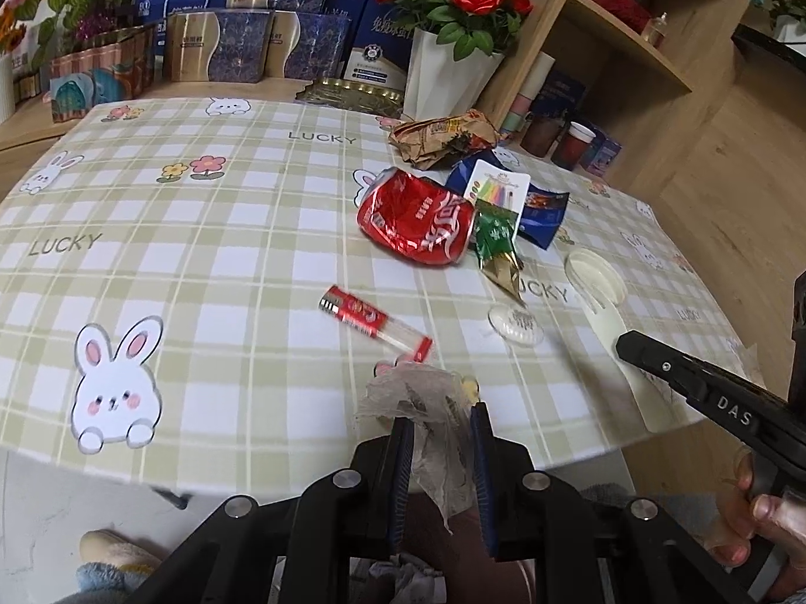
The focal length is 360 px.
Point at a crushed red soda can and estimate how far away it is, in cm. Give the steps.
Position in the image: (407, 213)
Endpoints: (366, 192), (466, 242)
Size in pixels = sqrt((466 - 366)^2 + (242 - 192)^2) = 112 px
Actual size: about 9.5 cm
Depth = focal length * actual size / size in pixels = 360 * 9.5 / 112 = 30.5 cm
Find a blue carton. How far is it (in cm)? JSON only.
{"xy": [381, 47], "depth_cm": 65.7}
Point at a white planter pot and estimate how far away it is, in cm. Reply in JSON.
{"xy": [443, 86], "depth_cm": 56.2}
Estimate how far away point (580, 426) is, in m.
0.269
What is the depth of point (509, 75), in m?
0.561
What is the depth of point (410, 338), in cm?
25.9
